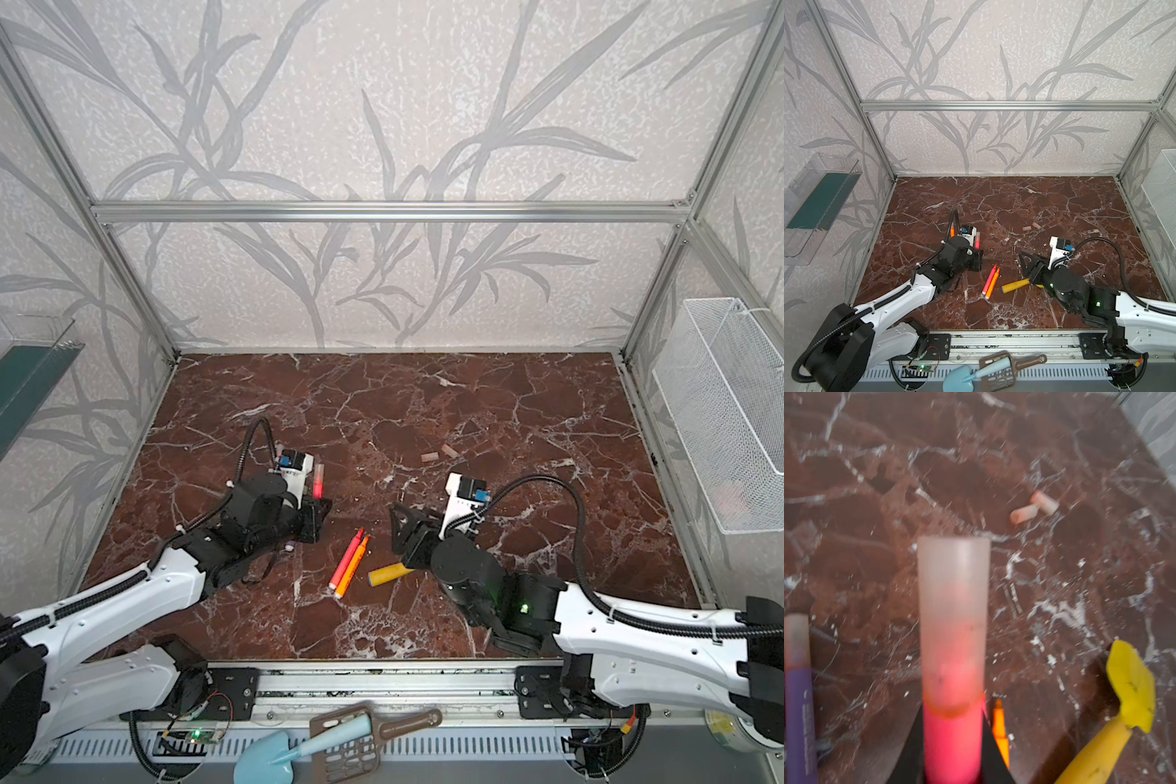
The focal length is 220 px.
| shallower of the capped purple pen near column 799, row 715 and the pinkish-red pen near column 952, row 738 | The pinkish-red pen. |
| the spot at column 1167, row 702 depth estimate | 296 millimetres. |
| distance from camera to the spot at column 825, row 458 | 206 millimetres. |
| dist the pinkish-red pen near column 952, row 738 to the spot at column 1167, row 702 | 343 millimetres. |
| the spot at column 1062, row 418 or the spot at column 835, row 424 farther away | The spot at column 1062, row 418. |
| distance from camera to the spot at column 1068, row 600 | 284 millimetres. |
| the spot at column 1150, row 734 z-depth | 266 millimetres. |
